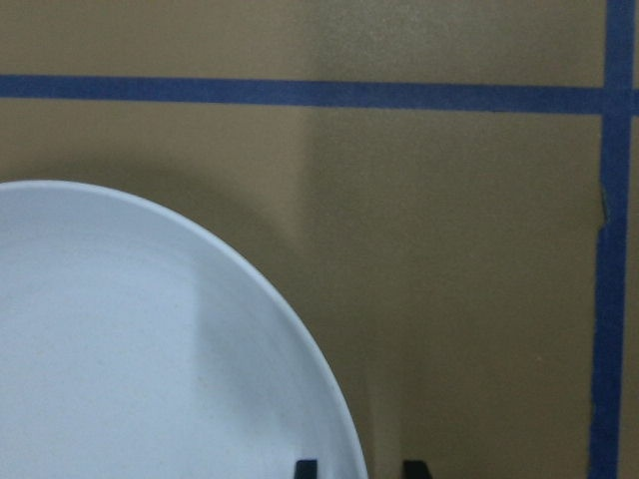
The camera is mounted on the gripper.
What's the 3D distance the surface at (231, 369) to the surface at (458, 247)? 0.094 m
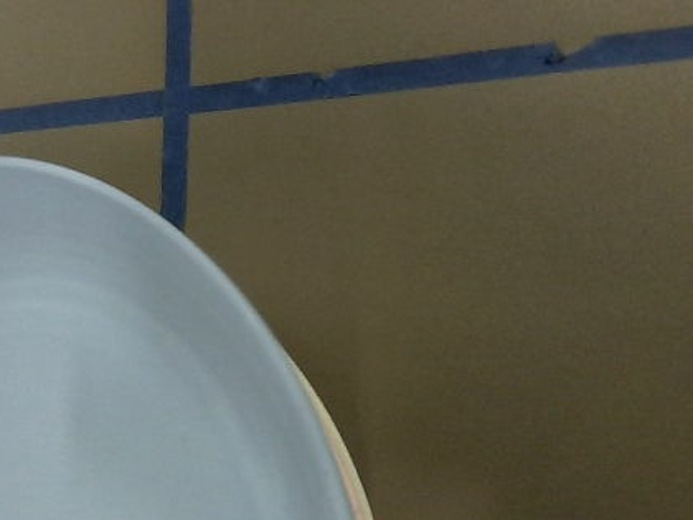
What's the 3D distance the surface at (594, 307) to the surface at (675, 248)? 0.027 m
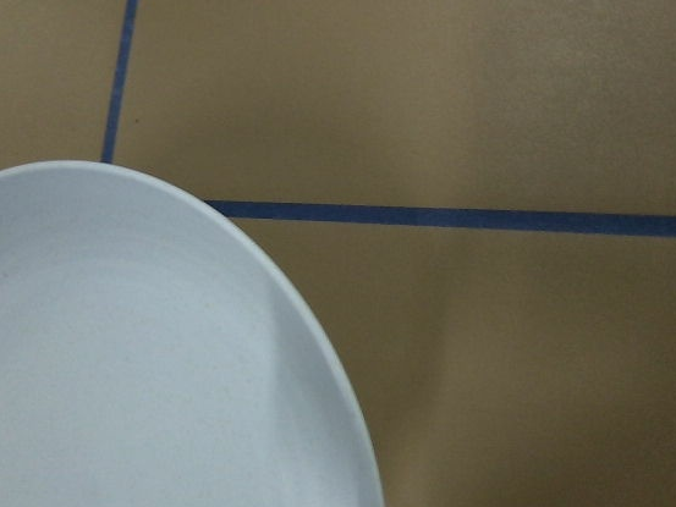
What's the 3D distance the surface at (394, 167) to the surface at (509, 55)? 0.084 m
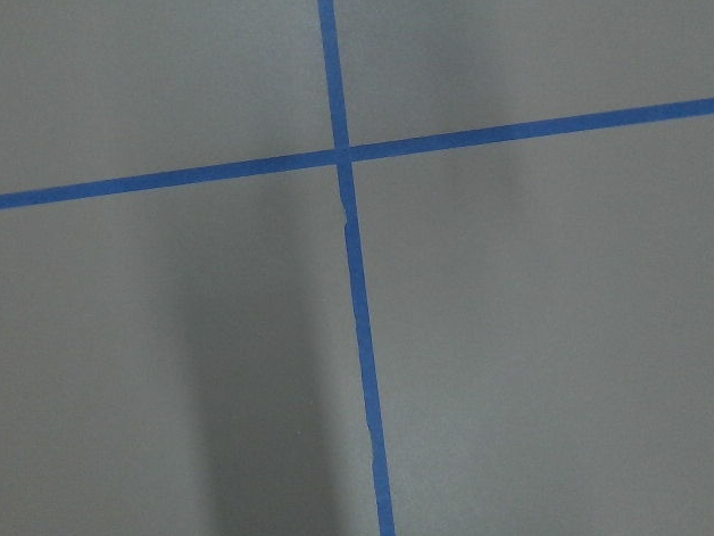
What's the 3D distance the surface at (397, 481) to the surface at (19, 15)? 0.405 m
